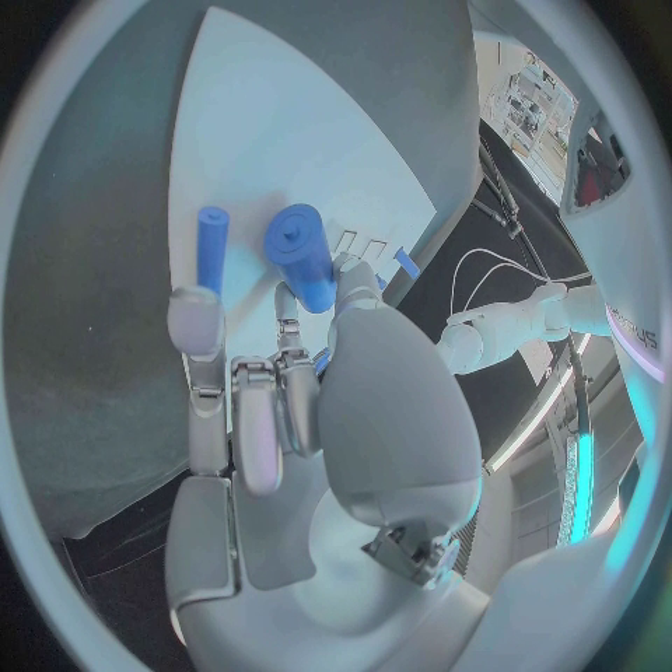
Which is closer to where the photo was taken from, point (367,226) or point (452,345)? Point (367,226).
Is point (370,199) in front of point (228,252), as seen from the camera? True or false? False.
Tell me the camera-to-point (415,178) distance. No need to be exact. 168 millimeters.
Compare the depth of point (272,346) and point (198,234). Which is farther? Point (272,346).
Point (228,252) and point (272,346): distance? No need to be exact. 119 millimeters.
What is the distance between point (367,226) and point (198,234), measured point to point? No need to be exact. 150 millimeters.
